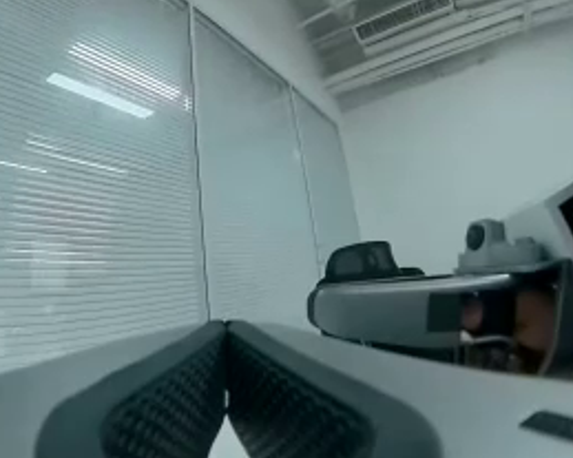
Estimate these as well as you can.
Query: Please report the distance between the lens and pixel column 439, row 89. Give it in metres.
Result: approximately 2.90 m
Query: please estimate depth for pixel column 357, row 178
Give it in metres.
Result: approximately 3.12 m
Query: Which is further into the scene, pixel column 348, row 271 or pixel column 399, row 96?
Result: pixel column 399, row 96
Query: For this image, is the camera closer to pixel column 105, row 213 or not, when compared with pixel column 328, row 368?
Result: no
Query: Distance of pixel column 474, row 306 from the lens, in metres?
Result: approximately 0.16 m
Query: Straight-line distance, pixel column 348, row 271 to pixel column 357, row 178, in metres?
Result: approximately 1.76 m
